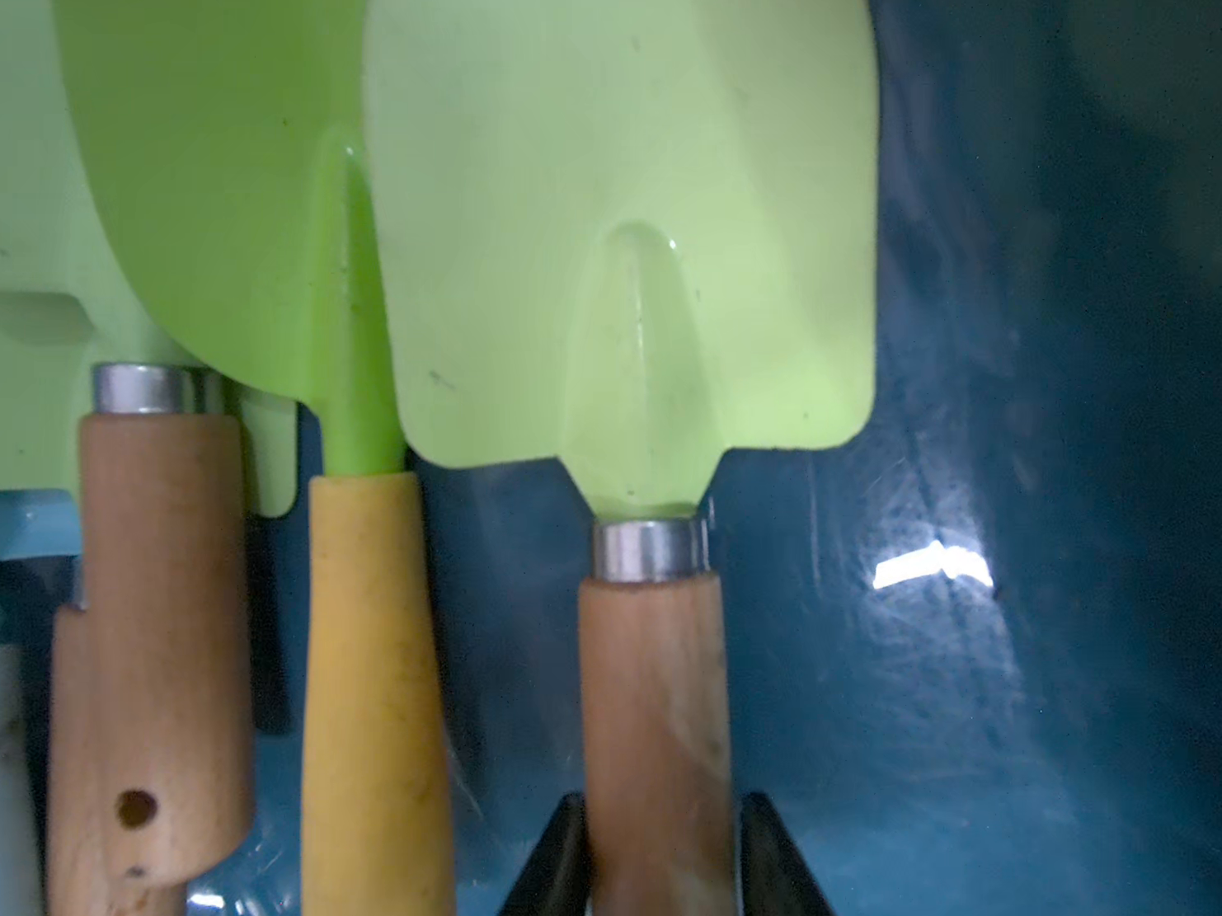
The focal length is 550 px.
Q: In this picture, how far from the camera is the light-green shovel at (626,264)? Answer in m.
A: The light-green shovel at (626,264) is at a depth of 0.080 m.
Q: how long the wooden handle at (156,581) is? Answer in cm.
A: The longest measurement of the wooden handle at (156,581) is around 8.0 cm.
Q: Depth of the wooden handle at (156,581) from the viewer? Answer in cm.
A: The camera sees the wooden handle at (156,581) at a depth of 9.4 cm.
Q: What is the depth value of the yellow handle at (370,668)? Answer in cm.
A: From the lens, the yellow handle at (370,668) is about 9.1 cm away.
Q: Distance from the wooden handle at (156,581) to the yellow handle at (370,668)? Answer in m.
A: The 3D distance between the yellow handle at (370,668) and the wooden handle at (156,581) comes to 0.040 m.
